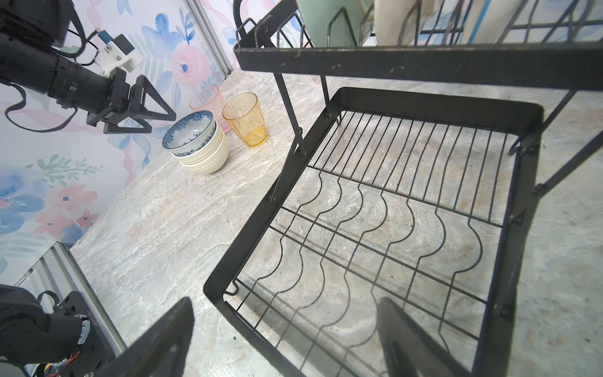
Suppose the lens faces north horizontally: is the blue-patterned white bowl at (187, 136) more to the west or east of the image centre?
west

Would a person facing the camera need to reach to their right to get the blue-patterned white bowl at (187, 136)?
yes

